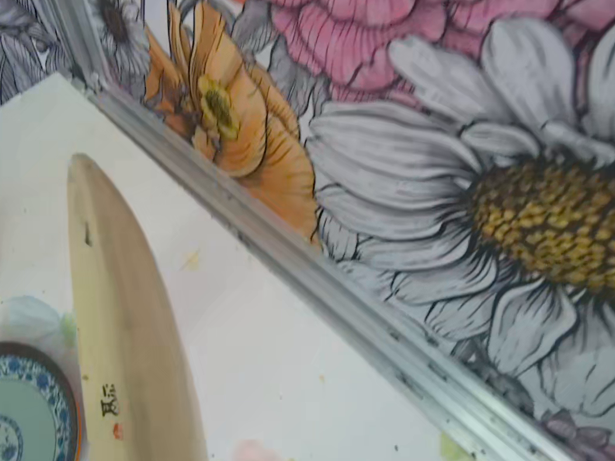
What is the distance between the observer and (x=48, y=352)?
28.2 centimetres

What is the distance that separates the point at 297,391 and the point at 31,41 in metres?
0.486

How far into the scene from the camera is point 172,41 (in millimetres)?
380

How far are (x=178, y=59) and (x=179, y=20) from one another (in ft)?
0.134

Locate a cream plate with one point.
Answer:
(132, 359)

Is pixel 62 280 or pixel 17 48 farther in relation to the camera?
pixel 17 48

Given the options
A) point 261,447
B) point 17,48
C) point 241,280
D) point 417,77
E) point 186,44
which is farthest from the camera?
point 17,48

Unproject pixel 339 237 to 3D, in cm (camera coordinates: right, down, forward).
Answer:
(2.6, 0.8, 39.4)

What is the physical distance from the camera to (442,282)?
1.135 ft

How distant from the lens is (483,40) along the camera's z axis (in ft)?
0.750

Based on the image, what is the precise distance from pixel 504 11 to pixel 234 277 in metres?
0.235

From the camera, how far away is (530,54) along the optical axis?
0.727 feet

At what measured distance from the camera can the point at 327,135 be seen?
1.080 feet

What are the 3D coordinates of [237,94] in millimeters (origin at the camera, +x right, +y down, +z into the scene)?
(-66, -115, 366)

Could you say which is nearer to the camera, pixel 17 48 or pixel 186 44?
pixel 186 44

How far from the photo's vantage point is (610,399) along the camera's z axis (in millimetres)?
314

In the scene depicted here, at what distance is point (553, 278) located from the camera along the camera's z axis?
28.6 centimetres

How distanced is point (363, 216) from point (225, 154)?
17.2 centimetres
